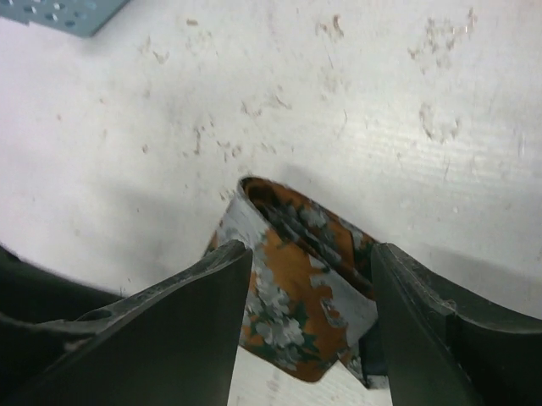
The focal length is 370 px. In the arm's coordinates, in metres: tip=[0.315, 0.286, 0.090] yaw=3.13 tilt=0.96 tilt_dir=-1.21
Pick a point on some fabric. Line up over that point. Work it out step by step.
Fabric: pixel (310, 308)
Spot straight below the gripper: (365, 234)
Gap right in the picture ~ -0.019 m
Gap up in the picture ~ -0.036 m
Picture right, in the arm's axes = (cos(yaw), sin(yaw)) = (cos(3.13), sin(3.13)) = (-1.000, 0.012)
Picture up, in the arm's axes = (-sin(yaw), cos(yaw)) = (-0.012, -1.000)
Move = gap right * picture right + gap up * picture up = -0.019 * (-1.000, 0.012) + (-0.036) * (-0.012, -1.000) = (0.019, 0.036) m
Target = tip + move = (0.315, 0.286) + (0.019, 0.036) = (0.334, 0.322) m
Distance to move = sqrt(0.019**2 + 0.036**2) = 0.041 m
Lined up to begin with (within 0.02 m)? 0.041 >= 0.02, so no
